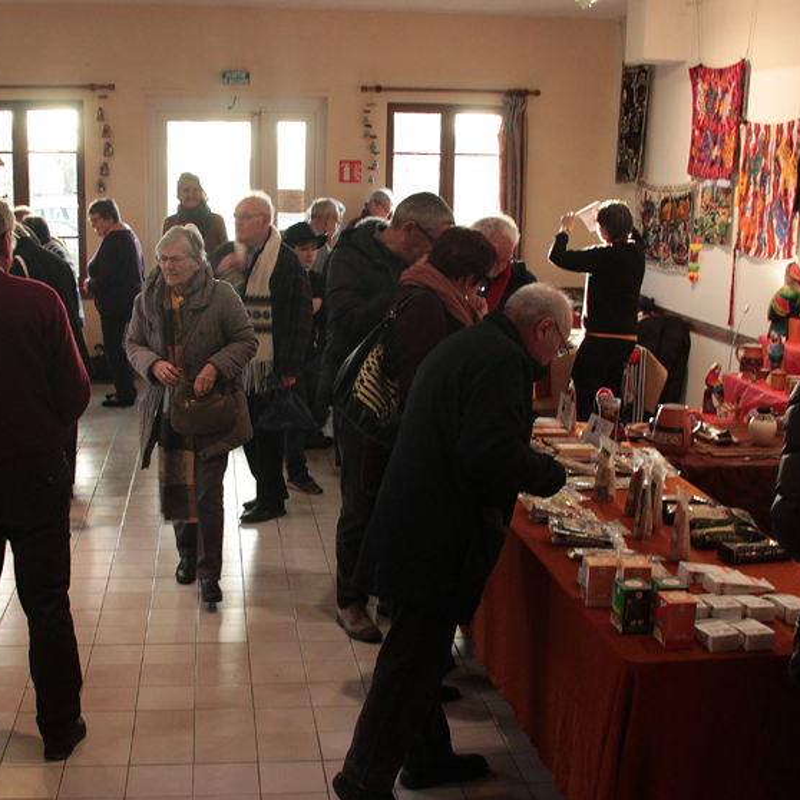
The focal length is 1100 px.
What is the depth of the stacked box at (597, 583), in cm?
273.2
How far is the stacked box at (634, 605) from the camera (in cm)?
256.6
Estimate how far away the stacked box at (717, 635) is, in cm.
245.9
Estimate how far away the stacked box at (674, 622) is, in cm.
248.4
